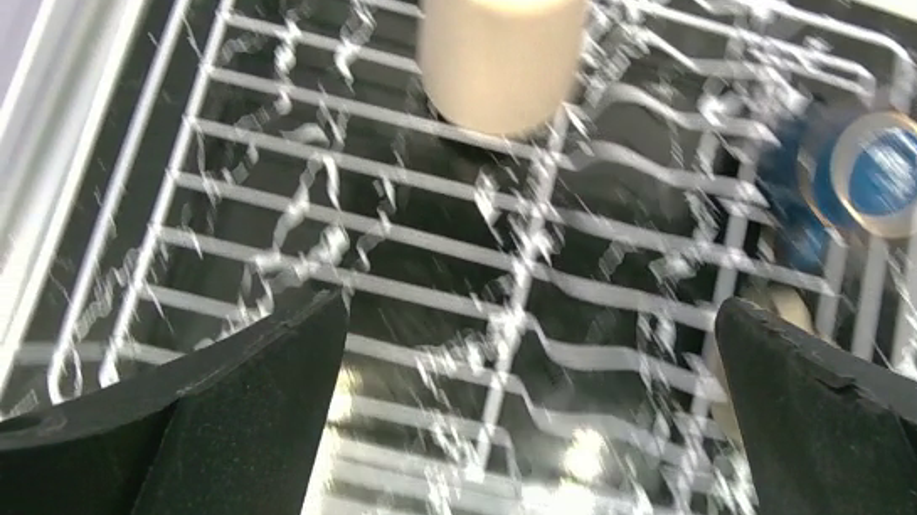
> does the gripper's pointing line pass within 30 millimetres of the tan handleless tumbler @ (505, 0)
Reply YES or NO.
YES
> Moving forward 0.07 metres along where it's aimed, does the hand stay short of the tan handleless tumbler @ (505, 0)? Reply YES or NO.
YES
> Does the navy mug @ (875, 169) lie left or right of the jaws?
Looks like right.
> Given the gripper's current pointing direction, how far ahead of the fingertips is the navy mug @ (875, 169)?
Estimated 12.9 centimetres.
